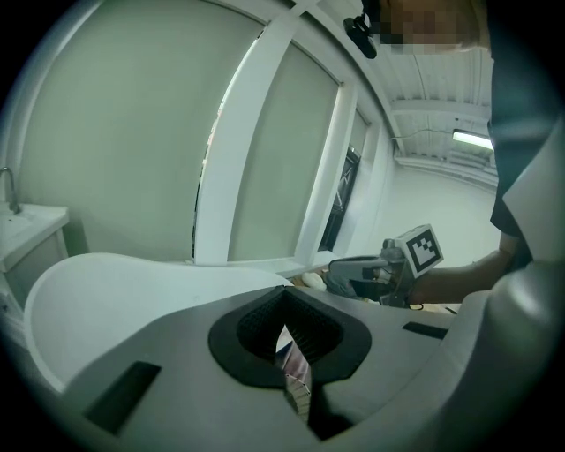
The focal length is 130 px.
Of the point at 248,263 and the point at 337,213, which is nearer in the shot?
the point at 248,263

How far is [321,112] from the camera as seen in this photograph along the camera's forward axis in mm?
1155

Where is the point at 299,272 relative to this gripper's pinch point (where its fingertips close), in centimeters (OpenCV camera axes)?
(16.0, 46.4, 123.9)

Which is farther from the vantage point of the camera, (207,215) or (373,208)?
(373,208)

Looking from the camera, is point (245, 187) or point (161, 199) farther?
point (245, 187)

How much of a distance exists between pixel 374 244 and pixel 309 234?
2377 mm

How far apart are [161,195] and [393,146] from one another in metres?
3.794

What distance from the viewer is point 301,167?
1236 mm

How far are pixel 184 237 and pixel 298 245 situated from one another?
45.69 inches

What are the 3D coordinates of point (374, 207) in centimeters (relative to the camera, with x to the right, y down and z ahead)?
(169.8, -30.3, 220.4)

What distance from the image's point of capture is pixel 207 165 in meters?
0.641

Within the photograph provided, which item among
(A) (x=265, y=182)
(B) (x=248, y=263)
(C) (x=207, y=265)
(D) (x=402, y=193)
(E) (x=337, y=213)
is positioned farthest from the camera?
(D) (x=402, y=193)

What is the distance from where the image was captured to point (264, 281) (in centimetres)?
96.3

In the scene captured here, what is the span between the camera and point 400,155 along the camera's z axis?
2292 mm

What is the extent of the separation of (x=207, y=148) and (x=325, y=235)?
197.4 centimetres

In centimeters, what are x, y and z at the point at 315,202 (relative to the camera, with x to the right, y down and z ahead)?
(34.7, -22.5, 141.9)

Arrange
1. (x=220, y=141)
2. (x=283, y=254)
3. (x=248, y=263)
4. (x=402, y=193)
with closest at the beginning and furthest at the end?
(x=220, y=141) < (x=248, y=263) < (x=283, y=254) < (x=402, y=193)

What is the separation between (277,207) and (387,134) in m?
2.655

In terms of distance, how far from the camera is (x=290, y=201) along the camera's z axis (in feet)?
4.233

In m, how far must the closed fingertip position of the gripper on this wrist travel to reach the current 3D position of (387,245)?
0.214

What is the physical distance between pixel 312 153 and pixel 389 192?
252.0 cm

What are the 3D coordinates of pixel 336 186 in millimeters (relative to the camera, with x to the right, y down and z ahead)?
(563, -388, 1336)

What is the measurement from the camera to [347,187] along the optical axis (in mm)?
2069

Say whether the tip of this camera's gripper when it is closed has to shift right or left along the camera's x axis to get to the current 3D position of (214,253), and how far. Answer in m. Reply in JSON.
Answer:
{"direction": "left", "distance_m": 0.473}

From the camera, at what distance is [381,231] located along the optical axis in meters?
2.740

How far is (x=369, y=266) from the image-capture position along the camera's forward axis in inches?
7.57

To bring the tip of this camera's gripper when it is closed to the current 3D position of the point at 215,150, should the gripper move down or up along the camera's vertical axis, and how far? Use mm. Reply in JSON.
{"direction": "up", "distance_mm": 459}
